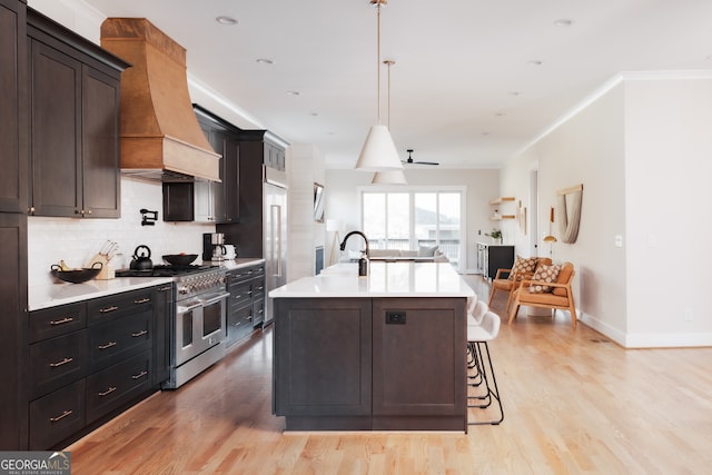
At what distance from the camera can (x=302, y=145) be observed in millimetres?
9570

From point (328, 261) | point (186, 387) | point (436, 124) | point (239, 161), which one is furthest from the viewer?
point (328, 261)

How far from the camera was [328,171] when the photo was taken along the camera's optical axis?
1365 centimetres

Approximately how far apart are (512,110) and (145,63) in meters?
4.76

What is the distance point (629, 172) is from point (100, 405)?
522cm

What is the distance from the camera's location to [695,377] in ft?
14.2

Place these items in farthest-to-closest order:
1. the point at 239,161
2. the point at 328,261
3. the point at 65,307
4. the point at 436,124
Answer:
the point at 328,261 → the point at 436,124 → the point at 239,161 → the point at 65,307

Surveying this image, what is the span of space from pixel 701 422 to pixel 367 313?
7.49 feet

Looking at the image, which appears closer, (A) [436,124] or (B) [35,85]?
(B) [35,85]

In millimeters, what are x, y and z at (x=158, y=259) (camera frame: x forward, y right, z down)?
(5031, -1910, 215)

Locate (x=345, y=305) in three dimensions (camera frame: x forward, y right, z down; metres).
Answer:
(3.19, -0.06, 0.42)

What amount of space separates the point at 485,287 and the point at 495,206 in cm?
343

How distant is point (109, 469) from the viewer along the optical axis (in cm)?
269

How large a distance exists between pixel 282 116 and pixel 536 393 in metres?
5.09

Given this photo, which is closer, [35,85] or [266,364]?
[35,85]

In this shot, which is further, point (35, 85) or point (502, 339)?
point (502, 339)

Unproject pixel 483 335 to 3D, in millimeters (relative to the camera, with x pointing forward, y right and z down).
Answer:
(3324, 814, 626)

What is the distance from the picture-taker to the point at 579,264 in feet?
22.6

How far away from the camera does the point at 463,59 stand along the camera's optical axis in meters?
4.87

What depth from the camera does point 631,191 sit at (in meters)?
5.41

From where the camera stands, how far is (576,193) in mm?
6832

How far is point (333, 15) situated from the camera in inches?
151

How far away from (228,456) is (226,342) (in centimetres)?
245
